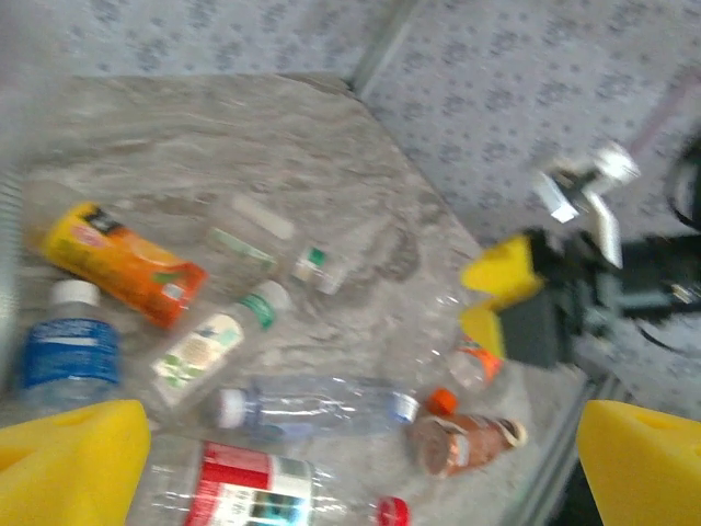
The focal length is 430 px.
Is the green label near <259, 306> located on the left relative to the gripper in this image? yep
Is the orange-label bottle near <85, 243> on the left or right of the gripper as seen in the photo? left
Still short of the green label near <259, 306> after the jaws advance 0.2 m straight ahead? yep
